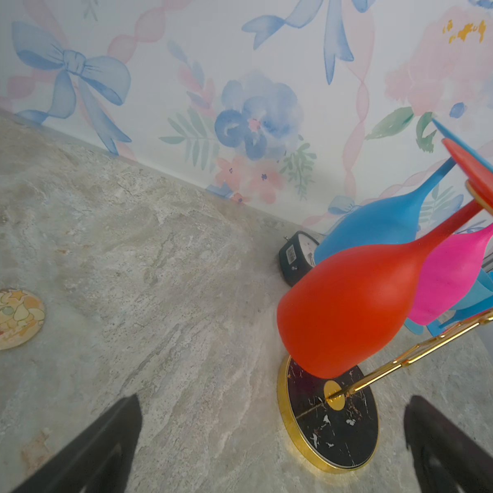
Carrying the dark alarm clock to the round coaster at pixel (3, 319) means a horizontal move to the left in the frame.
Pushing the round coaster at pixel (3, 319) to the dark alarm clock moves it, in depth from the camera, farther
